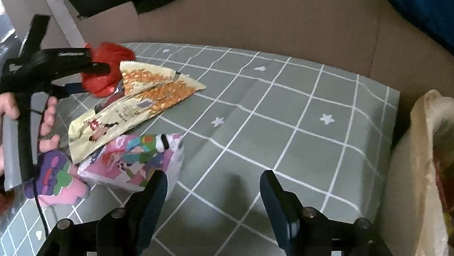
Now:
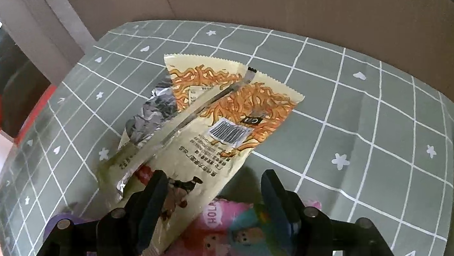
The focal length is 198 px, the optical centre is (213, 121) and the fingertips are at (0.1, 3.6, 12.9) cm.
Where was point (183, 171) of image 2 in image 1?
[111, 120]
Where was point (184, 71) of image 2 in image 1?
[131, 71]
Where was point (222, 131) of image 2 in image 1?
[143, 104]
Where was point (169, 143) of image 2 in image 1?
[111, 109]
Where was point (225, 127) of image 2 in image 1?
[146, 102]
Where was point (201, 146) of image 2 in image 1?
[127, 109]
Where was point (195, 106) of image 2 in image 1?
[134, 92]
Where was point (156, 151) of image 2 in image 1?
[104, 113]
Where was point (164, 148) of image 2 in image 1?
[108, 112]
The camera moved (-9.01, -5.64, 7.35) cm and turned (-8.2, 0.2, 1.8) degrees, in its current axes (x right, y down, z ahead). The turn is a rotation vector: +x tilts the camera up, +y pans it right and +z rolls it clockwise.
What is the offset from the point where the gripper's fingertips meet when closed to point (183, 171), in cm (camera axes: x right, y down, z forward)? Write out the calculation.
Same point in image 1: (111, 120)
Lens distortion: noticeable, but triangulation still works here
Corrected for the turn = (111, 120) rotated by (8.2, -0.2, -1.8) degrees = (109, 95)
Disparity in y = 95 − 171 = -76 px
Pixels from centre = 95 − 121 = -26 px
Depth = (focal length × move down − pixels from centre × move ahead) ÷ disparity = (198 × (-5.64) − (-26) × 7.35) ÷ (-76) = (-1116.72 − (-191.1)) ÷ (-76) = -925.62 ÷ (-76) = 12.2 cm
Right of the camera = (x − centre x) × depth ÷ focal length = (183 − 213) × 12.2 ÷ 198 = -1.8 cm
Down from the camera = (y − centre y) × depth ÷ focal length = (171 − 121) × 12.2 ÷ 198 = 3.1 cm
Offset = (right, down, depth) − fingertips = (-1.8, 3.1, 12.2) − (0.1, 3.6, 12.9) = (-1.9, -0.5, -0.7) cm
Would closing now pinch that exact spot? maybe
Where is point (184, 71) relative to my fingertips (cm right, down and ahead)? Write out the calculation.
Same point in image 1: (131, 71)
Lens distortion: too large to triangulate
Depth ≈ 15.9 cm
Right of the camera = (x − centre x) × depth ÷ focal length = (184 − 213) × 15.9 ÷ 198 = -2.3 cm
Down from the camera = (y − centre y) × depth ÷ focal length = (71 − 121) × 15.9 ÷ 198 = -4.0 cm
Offset = (right, down, depth) − fingertips = (-2.3, -4.0, 15.9) − (0.1, 3.6, 12.9) = (-2.4, -7.6, 3.0) cm
Would closing now pinch that exact spot? no
